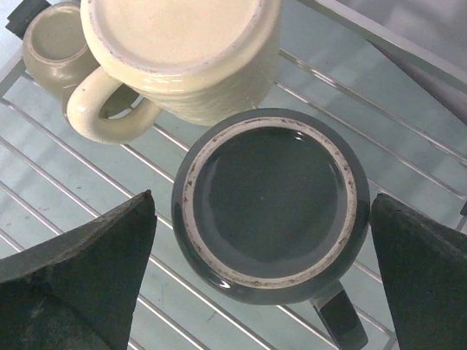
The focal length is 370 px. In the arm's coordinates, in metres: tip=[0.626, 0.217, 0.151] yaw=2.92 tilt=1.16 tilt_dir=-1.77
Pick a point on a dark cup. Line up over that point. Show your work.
Dark cup: pixel (271, 196)
Going straight down, the gripper lands at: (262, 199)
Gap right in the image ≈ 0.004 m
Gap up in the image ≈ -0.001 m
Image right, in the arm's axes = (cos(yaw), sin(yaw)) = (cos(2.92), sin(2.92)) = (-0.976, 0.220)
Image up, in the arm's axes = (-sin(yaw), cos(yaw)) = (-0.220, -0.976)
Move = gap right × image right + gap up × image up = 0.004 × (-0.976, 0.220) + (-0.001) × (-0.220, -0.976) = (-0.004, 0.002) m
Target = tip + move = (0.626, 0.217) + (-0.004, 0.002) = (0.622, 0.219) m
Length of the move = √((-0.004)² + 0.002²) = 0.004 m
Lined up before moving (within 0.02 m)? 0.004 < 0.02, so yes
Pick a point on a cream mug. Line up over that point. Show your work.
Cream mug: pixel (180, 12)
Going straight down, the gripper lands at: (262, 199)
Gap right in the image ≈ -0.040 m
Gap up in the image ≈ 0.090 m
Image right, in the arm's axes = (cos(yaw), sin(yaw)) = (cos(2.92), sin(2.92)) = (-0.976, 0.220)
Image up, in the arm's axes = (-sin(yaw), cos(yaw)) = (-0.220, -0.976)
Move = gap right × image right + gap up × image up = -0.040 × (-0.976, 0.220) + 0.090 × (-0.220, -0.976) = (0.019, -0.097) m
Target = tip + move = (0.626, 0.217) + (0.019, -0.097) = (0.645, 0.120) m
Length of the move = √(0.019² + (-0.097)²) = 0.099 m
Lined up before moving (within 0.02 m)? 0.099 ≥ 0.02, so no
